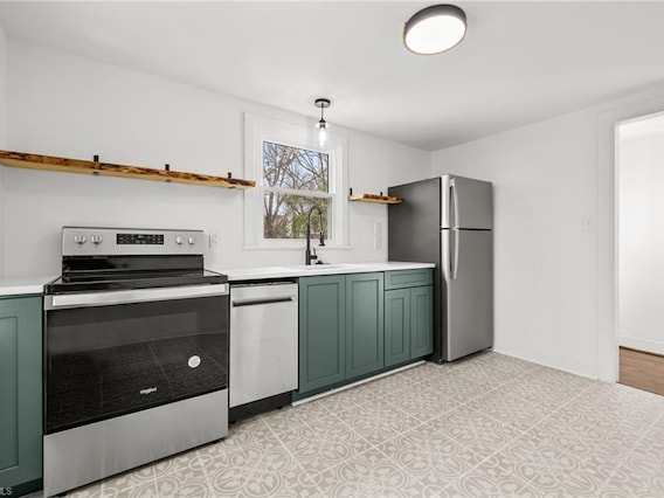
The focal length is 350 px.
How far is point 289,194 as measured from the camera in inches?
128

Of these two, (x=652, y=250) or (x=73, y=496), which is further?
(x=652, y=250)

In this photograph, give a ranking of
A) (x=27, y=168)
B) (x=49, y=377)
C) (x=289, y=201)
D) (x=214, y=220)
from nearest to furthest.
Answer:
1. (x=49, y=377)
2. (x=27, y=168)
3. (x=214, y=220)
4. (x=289, y=201)

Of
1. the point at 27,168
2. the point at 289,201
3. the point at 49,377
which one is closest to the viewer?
the point at 49,377

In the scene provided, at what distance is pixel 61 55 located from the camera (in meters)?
2.19

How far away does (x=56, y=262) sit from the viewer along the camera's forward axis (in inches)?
85.1

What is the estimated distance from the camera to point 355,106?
9.90 feet

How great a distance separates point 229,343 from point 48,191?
1462 millimetres

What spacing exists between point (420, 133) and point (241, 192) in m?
2.07

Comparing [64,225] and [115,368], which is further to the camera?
[64,225]

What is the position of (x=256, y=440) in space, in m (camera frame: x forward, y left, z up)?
(2.06, 0.45, -1.14)

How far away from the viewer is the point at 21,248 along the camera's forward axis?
2.07 m

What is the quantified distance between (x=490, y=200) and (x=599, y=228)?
1.01 meters

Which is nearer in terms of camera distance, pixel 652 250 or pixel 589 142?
pixel 589 142

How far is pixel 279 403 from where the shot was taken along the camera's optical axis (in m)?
2.45

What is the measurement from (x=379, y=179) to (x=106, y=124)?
8.35 ft

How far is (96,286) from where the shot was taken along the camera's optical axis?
66.6 inches

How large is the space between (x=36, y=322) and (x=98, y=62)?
1732mm

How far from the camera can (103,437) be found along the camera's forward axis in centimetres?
171

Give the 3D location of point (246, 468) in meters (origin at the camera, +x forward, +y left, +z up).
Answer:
(1.80, 0.45, -1.14)

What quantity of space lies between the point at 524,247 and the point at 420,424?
2214 mm

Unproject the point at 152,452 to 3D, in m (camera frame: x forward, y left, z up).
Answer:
(1.83, 0.94, -1.07)

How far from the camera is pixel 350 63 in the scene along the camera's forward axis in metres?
2.31
